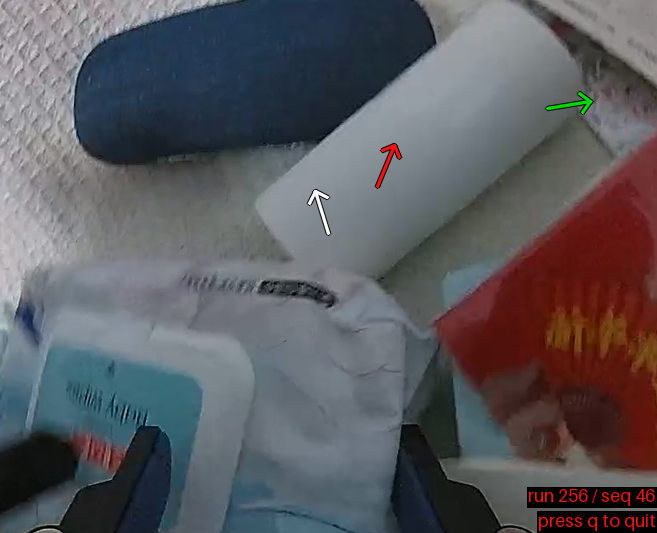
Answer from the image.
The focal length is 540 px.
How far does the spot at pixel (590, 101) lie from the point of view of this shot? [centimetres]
14.6 centimetres

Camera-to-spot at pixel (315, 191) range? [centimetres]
14.0 centimetres

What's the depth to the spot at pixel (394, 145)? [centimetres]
13.5 centimetres

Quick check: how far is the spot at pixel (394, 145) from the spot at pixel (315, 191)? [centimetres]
2.4 centimetres

